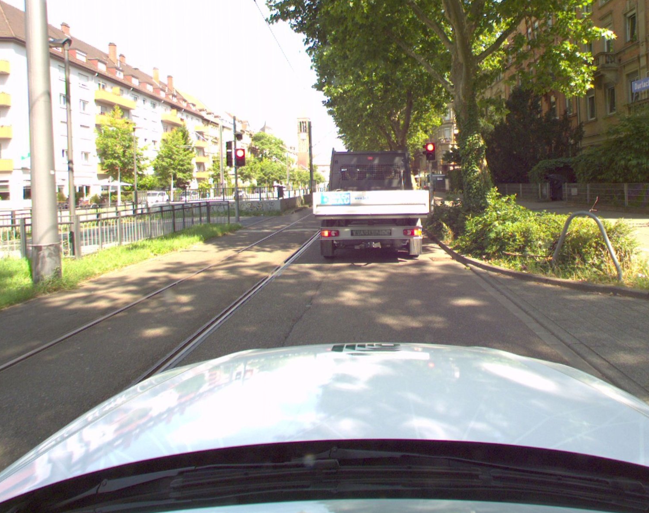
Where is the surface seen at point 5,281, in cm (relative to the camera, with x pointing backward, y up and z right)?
(-737, -32, -505)

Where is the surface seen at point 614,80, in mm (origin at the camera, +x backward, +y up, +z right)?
(-22121, 10081, 17200)

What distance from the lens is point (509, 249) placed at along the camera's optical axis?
7.09 m

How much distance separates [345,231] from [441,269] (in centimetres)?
196

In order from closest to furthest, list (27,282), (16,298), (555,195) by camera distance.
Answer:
(16,298)
(27,282)
(555,195)

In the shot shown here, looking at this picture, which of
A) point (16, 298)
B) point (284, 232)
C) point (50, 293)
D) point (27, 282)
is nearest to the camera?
point (16, 298)

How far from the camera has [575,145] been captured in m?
27.8

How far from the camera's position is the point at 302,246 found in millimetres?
10641

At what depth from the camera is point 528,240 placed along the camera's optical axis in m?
6.92

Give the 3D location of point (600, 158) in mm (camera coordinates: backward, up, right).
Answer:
(-14991, 3658, 10676)

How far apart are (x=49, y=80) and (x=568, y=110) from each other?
32.7m

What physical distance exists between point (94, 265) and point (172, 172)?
42.8 meters

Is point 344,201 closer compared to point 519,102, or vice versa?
point 344,201

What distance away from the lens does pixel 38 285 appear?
22.3 ft

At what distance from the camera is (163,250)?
10.1m

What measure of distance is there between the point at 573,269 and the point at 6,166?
151ft

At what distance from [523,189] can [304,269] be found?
25.3m

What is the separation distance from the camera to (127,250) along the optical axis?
10.00 meters

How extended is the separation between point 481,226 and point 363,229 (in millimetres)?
2246

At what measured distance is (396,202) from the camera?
7.47 meters

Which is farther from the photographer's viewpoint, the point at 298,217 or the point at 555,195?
the point at 555,195

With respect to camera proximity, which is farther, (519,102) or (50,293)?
(519,102)

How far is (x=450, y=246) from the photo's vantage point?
915cm
